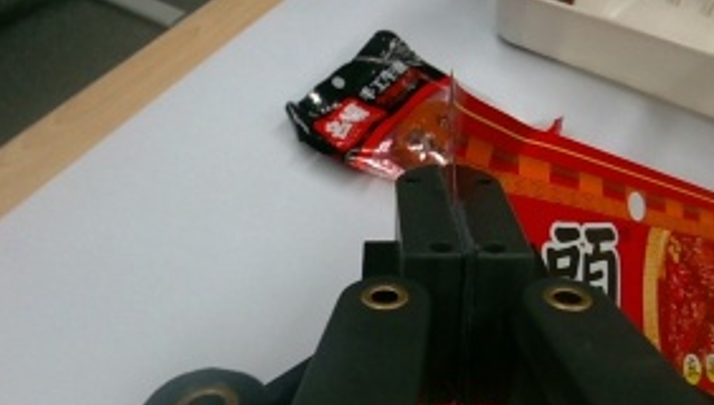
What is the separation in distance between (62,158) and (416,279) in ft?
1.17

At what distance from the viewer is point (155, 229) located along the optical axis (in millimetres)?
324

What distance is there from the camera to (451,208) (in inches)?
3.95

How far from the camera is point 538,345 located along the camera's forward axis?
6.9cm

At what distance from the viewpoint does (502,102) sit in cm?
37.6

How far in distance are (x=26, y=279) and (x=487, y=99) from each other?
0.30m

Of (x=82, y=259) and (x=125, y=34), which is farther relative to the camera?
(x=125, y=34)

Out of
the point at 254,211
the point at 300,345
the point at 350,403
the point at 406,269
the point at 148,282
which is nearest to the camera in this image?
the point at 350,403

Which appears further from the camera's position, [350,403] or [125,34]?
[125,34]

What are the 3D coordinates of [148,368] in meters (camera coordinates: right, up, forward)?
(-0.100, -0.080, 0.271)

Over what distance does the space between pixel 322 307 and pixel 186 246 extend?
8.8cm

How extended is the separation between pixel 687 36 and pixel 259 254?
0.36 metres

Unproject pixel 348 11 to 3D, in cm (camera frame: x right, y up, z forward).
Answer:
(-0.6, 15.2, 45.1)

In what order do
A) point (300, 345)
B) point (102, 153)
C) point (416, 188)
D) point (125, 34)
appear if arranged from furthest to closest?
1. point (125, 34)
2. point (102, 153)
3. point (300, 345)
4. point (416, 188)

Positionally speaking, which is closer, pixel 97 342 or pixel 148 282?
pixel 97 342

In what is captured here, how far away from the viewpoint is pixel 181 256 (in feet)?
1.02

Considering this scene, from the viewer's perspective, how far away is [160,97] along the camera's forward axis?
1.301 feet

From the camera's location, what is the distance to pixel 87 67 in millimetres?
1510

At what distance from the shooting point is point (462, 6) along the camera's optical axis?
450 millimetres

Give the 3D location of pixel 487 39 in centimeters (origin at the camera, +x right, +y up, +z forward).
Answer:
(10.1, 12.5, 42.1)

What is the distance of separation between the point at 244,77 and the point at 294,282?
0.18 meters

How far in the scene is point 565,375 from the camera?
60 millimetres

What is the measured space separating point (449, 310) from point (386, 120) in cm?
27.1
